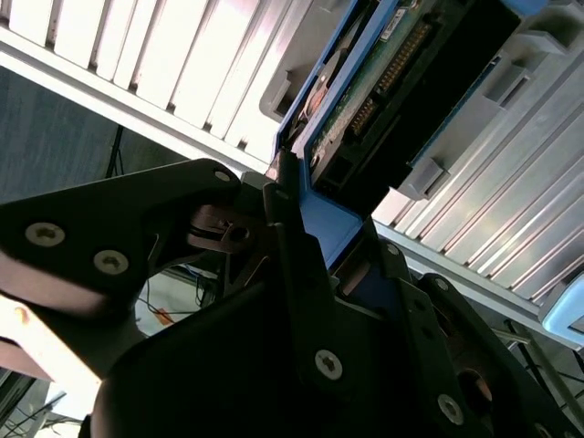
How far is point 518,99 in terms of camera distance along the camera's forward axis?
1.156 ft

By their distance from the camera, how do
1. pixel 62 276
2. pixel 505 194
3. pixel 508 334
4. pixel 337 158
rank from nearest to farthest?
pixel 62 276, pixel 337 158, pixel 505 194, pixel 508 334

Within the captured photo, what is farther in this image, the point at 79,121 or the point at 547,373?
the point at 547,373

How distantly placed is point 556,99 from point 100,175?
1358mm

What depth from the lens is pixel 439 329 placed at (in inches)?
3.49

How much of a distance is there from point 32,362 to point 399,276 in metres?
0.097

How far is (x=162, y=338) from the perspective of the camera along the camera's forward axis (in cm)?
6.3

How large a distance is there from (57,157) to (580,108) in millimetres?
1464

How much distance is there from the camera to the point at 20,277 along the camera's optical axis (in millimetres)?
63

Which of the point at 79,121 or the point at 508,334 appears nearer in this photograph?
the point at 79,121

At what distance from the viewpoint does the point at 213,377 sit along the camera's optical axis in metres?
0.060

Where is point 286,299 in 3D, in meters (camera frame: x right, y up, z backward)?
(-0.001, -0.017, -0.075)

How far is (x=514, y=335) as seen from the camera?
4.728ft

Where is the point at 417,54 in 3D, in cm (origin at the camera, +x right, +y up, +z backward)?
(3.6, 4.7, -10.3)

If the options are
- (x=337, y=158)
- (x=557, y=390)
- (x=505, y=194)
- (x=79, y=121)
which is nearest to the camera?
(x=337, y=158)

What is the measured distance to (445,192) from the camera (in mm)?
406

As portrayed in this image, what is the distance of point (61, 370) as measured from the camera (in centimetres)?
6.6

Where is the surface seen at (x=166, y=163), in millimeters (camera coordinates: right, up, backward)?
(-441, 188, -1278)

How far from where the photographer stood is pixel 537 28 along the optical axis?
30.6 centimetres

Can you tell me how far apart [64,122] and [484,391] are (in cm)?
144.0

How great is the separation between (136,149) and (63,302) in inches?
51.67

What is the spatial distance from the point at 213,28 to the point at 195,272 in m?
0.994

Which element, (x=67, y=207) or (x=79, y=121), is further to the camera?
(x=79, y=121)
